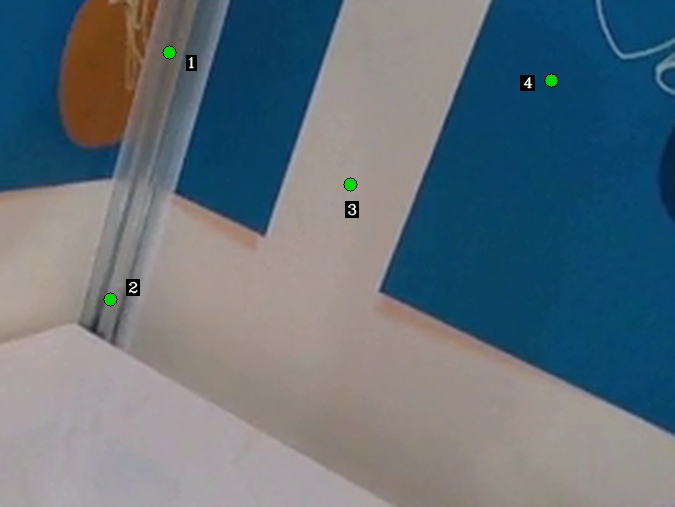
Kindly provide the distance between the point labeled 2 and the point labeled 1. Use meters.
As the crow flies, the point labeled 2 to the point labeled 1 is 0.228 m.

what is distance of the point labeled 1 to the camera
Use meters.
Relative to the camera, the point labeled 1 sits at a depth of 0.845 m.

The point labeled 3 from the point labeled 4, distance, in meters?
In the real scene, the point labeled 3 and the point labeled 4 are separated by 0.172 m, point to point.

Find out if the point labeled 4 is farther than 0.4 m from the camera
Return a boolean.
True

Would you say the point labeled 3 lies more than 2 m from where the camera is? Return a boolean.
False

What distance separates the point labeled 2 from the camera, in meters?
The point labeled 2 sits 0.904 m from the camera.

